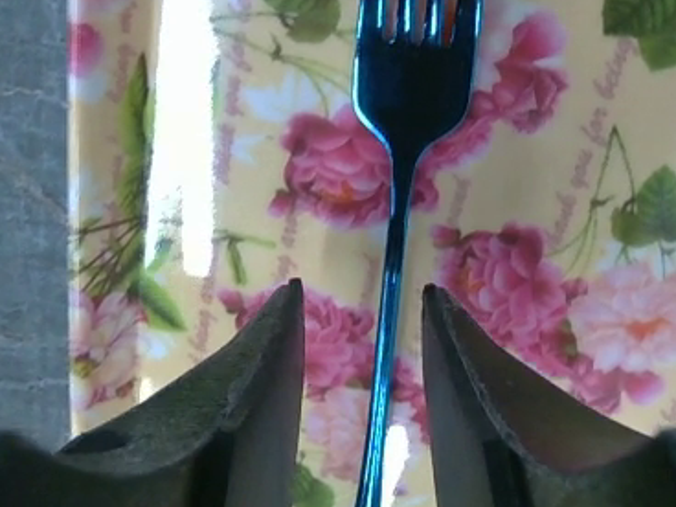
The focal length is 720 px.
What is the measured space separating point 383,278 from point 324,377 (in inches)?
1.31

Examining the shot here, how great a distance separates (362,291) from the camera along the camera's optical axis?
169 millimetres

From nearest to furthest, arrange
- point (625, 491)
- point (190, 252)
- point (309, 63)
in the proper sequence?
point (625, 491) → point (309, 63) → point (190, 252)

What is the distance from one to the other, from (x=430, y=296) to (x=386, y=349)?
0.125 ft

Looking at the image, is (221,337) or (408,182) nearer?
(408,182)

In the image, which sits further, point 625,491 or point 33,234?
point 33,234

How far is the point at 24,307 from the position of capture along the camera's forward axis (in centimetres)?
18.7

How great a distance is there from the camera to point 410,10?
0.135m

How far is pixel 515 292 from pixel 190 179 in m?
0.078

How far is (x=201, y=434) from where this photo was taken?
0.079 m

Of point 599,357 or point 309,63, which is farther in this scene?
point 599,357

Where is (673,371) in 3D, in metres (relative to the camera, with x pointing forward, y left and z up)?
(0.172, -0.081, -0.029)

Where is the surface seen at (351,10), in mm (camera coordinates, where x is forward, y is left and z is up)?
(139, -3, 48)

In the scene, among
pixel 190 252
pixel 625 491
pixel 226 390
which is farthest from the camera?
pixel 190 252

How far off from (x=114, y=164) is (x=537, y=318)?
101 millimetres

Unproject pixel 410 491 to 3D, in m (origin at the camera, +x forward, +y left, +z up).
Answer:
(0.198, -0.020, -0.064)

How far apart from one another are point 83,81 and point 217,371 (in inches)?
2.75

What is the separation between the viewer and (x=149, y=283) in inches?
6.90

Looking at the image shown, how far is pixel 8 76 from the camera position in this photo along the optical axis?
6.16 inches

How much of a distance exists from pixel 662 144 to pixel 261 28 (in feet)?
0.281

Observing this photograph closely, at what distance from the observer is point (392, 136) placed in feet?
0.480

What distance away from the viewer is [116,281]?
0.170 metres

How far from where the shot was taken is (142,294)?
0.177 m
